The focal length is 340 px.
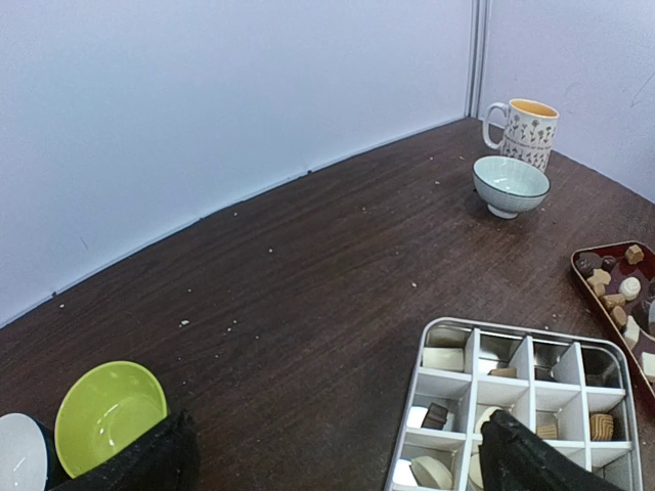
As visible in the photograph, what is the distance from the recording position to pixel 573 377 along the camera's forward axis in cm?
21.9

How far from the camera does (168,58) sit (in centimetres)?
36.6

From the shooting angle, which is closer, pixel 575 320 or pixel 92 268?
pixel 575 320

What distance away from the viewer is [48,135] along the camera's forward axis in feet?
1.030

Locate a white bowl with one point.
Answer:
(18, 455)

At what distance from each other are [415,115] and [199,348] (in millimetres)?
620

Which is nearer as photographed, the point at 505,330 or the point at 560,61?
the point at 505,330

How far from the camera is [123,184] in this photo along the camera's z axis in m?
0.413

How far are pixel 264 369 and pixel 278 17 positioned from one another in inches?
18.60

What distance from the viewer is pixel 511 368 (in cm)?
24.8

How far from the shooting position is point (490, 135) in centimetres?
66.4

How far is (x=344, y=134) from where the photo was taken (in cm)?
60.4

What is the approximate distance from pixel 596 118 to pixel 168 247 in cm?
82.9

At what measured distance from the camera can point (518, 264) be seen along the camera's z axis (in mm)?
376

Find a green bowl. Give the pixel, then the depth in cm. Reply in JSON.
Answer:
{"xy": [110, 416], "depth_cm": 24.3}

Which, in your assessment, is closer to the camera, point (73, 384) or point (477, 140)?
point (73, 384)

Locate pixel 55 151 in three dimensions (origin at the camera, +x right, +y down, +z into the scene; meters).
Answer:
(-0.363, -0.134, 0.330)

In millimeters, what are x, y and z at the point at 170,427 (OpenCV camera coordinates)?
(-45, 47, 79)

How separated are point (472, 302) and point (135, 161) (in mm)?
462
